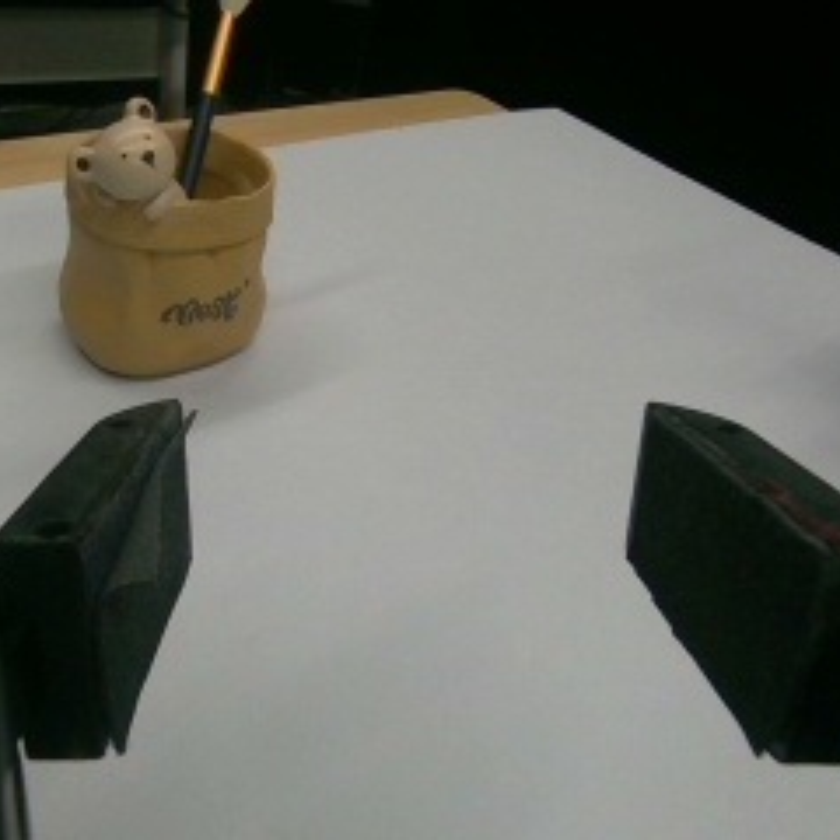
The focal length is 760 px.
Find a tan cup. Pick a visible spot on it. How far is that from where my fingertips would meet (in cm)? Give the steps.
Where the fingertips would meet: at (404, 471), depth ≈ 11.4 cm
Tan cup: at (162, 278), depth ≈ 28.1 cm
Forward = object depth - fingertip depth = 28.1 - 11.4 = 16.7 cm
Right of the fingertips ≈ -7.5 cm
Down from the fingertips ≈ -6.0 cm
Distance = √(forward² + right² + down²) = √(16.7² + (-7.5)² + (-6.0)²) = 19.3 cm
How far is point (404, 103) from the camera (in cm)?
67.4
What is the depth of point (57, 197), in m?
0.407
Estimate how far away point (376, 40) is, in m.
1.420
